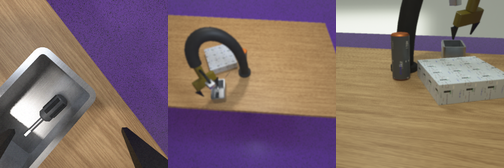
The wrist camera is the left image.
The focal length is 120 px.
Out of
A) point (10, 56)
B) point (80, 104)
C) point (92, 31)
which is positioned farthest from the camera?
point (92, 31)

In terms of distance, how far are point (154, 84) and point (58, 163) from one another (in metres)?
0.938

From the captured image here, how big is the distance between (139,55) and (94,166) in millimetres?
879

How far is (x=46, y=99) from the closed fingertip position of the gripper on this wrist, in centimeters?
8.6

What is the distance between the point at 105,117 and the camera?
199mm

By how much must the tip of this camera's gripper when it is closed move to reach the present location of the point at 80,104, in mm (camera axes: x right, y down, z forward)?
(9, -17, 38)

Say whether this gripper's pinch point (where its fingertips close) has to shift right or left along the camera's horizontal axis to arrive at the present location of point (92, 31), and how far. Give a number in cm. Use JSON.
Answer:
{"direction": "right", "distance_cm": 7.6}

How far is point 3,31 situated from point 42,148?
171 mm

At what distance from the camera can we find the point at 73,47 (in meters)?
0.192

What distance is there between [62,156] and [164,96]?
0.987 meters

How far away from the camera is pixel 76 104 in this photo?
0.168 meters

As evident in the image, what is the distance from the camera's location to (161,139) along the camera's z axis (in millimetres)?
936

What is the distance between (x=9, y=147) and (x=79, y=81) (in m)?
0.134

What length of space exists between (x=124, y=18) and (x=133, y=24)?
0.083 metres

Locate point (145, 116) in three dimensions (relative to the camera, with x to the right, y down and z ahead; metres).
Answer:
(0.458, 0.241, 0.917)

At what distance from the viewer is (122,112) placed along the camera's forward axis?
20.3cm

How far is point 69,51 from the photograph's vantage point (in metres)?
0.192

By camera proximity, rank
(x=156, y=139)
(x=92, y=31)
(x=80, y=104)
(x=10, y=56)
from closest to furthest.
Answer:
(x=80, y=104) → (x=10, y=56) → (x=92, y=31) → (x=156, y=139)

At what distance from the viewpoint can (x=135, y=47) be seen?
903 mm

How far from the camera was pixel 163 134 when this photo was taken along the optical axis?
0.936m

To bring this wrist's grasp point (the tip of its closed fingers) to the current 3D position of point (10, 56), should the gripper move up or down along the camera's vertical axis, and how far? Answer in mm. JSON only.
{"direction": "up", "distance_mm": 83}

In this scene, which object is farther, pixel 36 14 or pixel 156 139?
pixel 156 139

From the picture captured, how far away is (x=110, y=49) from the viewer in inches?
34.65

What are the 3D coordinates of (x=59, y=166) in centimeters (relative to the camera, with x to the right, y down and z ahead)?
(-3.9, 12.8, 19.1)

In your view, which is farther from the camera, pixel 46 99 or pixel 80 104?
pixel 46 99

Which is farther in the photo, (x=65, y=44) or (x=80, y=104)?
(x=65, y=44)

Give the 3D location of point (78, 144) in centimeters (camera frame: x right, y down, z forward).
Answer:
(-0.9, 9.6, 19.5)
